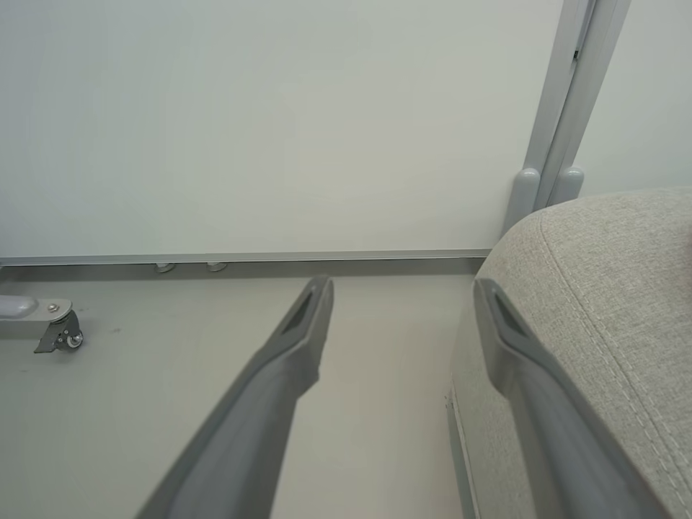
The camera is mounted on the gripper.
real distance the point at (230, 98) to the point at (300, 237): 9 inches.
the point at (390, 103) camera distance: 17 inches.
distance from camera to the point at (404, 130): 18 inches.
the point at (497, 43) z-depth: 15 inches.
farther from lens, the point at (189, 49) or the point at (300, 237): The point at (300, 237).
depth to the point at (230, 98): 18 inches.
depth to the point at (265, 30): 16 inches.
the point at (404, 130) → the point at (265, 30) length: 8 inches.
